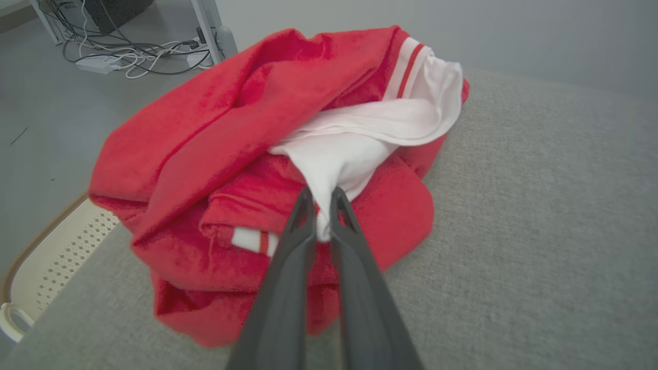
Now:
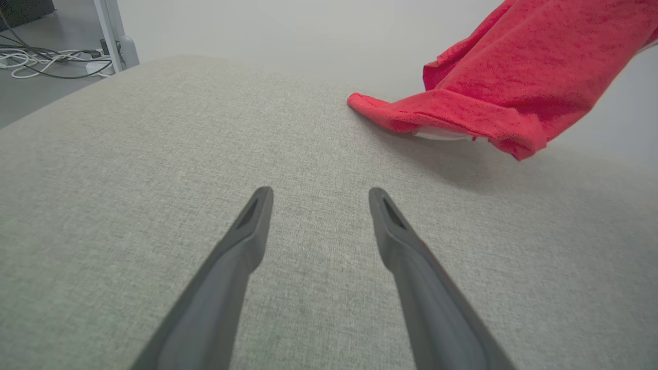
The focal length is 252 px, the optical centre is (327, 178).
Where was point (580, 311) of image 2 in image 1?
out of view
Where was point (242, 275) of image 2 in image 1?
on the gripper
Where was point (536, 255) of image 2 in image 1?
out of view
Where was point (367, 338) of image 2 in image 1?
out of view
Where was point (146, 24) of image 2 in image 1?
[243, 11]
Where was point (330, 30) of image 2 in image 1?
out of view
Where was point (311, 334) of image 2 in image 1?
out of view
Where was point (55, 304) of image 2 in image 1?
out of view
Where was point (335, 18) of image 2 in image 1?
out of view
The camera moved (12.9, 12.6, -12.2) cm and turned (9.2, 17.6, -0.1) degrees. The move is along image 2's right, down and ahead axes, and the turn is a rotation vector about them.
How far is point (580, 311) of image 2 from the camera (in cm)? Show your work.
Match in image 1: out of view, so can't triangulate
Estimated depth ≈ 16.0 cm
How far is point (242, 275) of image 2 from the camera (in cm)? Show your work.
Match in image 1: it moves with the camera, so can't triangulate
Estimated depth ≈ 7.5 cm
